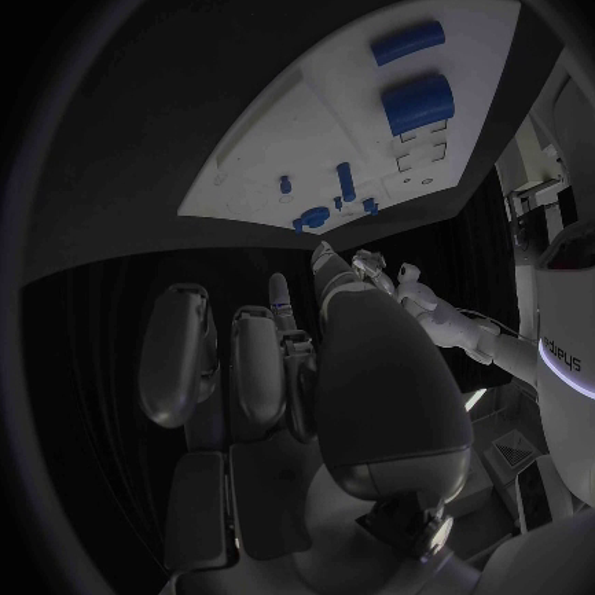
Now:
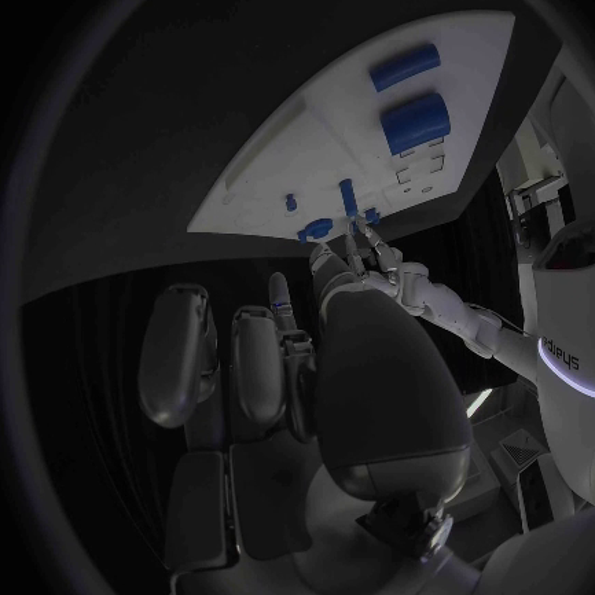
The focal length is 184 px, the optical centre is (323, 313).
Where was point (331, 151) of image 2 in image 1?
[329, 130]
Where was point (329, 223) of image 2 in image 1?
[325, 212]
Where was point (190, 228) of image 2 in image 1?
[180, 211]
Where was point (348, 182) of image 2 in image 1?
[346, 166]
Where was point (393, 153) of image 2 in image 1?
[394, 133]
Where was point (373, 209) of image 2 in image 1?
[371, 199]
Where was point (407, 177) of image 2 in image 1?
[407, 165]
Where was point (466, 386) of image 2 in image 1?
[461, 386]
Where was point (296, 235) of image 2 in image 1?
[291, 224]
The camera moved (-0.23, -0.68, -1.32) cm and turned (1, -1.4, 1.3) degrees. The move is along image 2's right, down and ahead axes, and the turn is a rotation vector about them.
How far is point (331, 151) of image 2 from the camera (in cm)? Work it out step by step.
Match in image 1: (329, 130)
Lens distortion: too large to triangulate
Depth by eye ≈ 15.4 cm
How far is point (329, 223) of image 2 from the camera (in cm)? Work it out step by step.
Match in image 1: (325, 212)
Lens distortion: too large to triangulate
Depth by eye ≈ 36.2 cm
